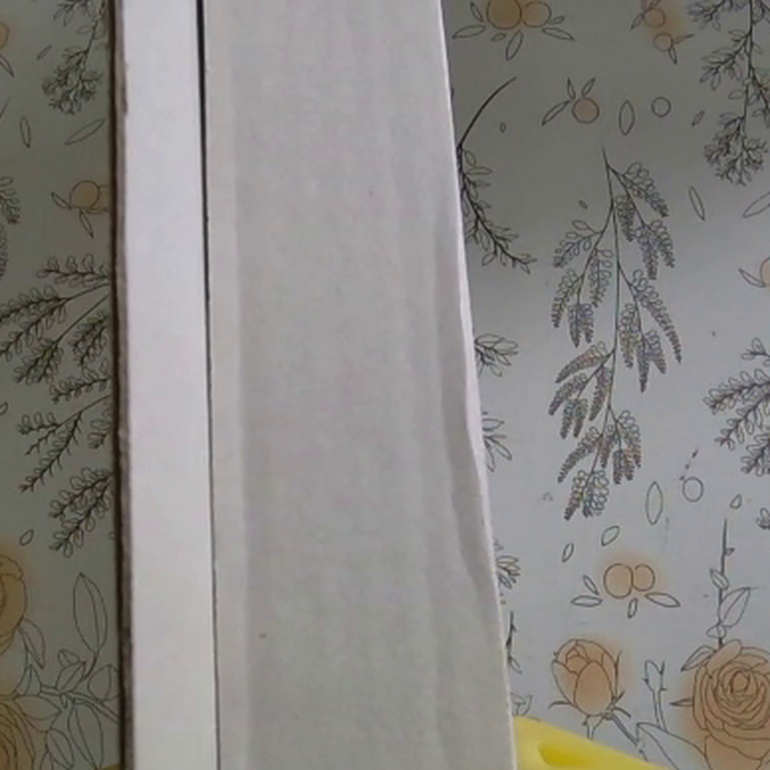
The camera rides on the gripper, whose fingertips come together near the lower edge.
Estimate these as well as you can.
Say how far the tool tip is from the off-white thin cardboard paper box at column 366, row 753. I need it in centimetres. roughly 2.9 cm
